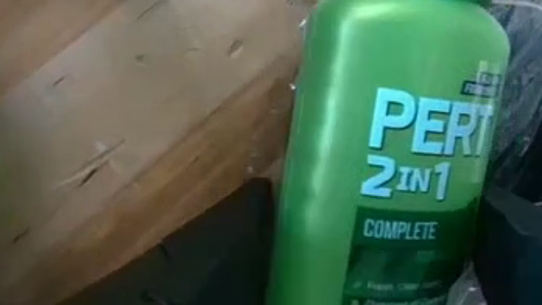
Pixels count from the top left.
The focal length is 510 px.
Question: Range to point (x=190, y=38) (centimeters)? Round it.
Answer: 10 cm

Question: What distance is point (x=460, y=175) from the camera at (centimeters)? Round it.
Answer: 8 cm

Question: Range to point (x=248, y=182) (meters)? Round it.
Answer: 0.10 m

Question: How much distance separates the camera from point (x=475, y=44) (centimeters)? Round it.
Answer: 8 cm

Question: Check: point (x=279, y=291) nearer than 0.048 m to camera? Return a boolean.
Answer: False

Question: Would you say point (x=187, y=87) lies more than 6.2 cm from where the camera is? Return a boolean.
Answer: True

